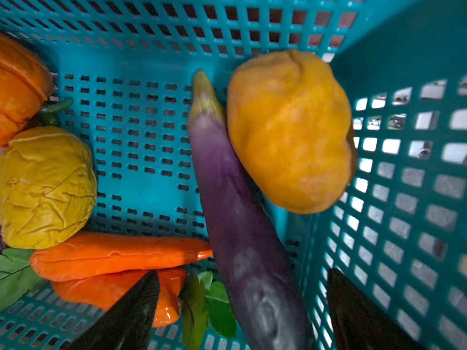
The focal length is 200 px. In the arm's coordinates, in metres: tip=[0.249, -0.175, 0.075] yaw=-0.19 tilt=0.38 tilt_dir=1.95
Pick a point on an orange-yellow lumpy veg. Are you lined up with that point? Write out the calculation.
Orange-yellow lumpy veg: pixel (291, 129)
Where the gripper would land: (246, 255)
Gap right in the picture ≈ 0.023 m
Gap up in the picture ≈ 0.067 m
Picture right, in the arm's axes = (cos(yaw), sin(yaw)) = (cos(-0.19), sin(-0.19)) = (0.982, -0.189)
Picture up, in the arm's axes = (-sin(yaw), cos(yaw)) = (0.189, 0.982)
Move = gap right × picture right + gap up × picture up = 0.023 × (0.982, -0.189) + 0.067 × (0.189, 0.982) = (0.035, 0.061) m
New position = tip + move = (0.249, -0.175) + (0.035, 0.061) = (0.284, -0.114) m
Length of the move = √(0.035² + 0.061²) = 0.070 m
Lined up (within 0.02 m)? 0.070 ≥ 0.02, so no
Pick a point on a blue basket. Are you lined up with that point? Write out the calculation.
Blue basket: pixel (175, 36)
Where the gripper would land: (246, 255)
Gap right in the picture ≈ -0.049 m
Gap up in the picture ≈ 0.123 m
Picture right, in the arm's axes = (cos(yaw), sin(yaw)) = (cos(-0.19), sin(-0.19)) = (0.982, -0.189)
Picture up, in the arm's axes = (-sin(yaw), cos(yaw)) = (0.189, 0.982)
Move = gap right × picture right + gap up × picture up = -0.049 × (0.982, -0.189) + 0.123 × (0.189, 0.982) = (-0.025, 0.130) m
New position = tip + move = (0.249, -0.175) + (-0.025, 0.130) = (0.224, -0.045) m
Length of the move = √((-0.025)² + 0.130²) = 0.132 m
Lined up (within 0.02 m)? 0.132 ≥ 0.02, so no
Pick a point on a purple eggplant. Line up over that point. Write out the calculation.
Purple eggplant: pixel (236, 197)
Where the gripper would land: (246, 255)
Gap right in the picture ≈ -0.008 m
Gap up in the picture ≈ 0.031 m
Picture right, in the arm's axes = (cos(yaw), sin(yaw)) = (cos(-0.19), sin(-0.19)) = (0.982, -0.189)
Picture up, in the arm's axes = (-sin(yaw), cos(yaw)) = (0.189, 0.982)
Move = gap right × picture right + gap up × picture up = -0.008 × (0.982, -0.189) + 0.031 × (0.189, 0.982) = (-0.002, 0.032) m
New position = tip + move = (0.249, -0.175) + (-0.002, 0.032) = (0.247, -0.143) m
Length of the move = √((-0.002)² + 0.032²) = 0.032 m
Already lined up (within 0.02 m)? 0.032 ≥ 0.02, so no
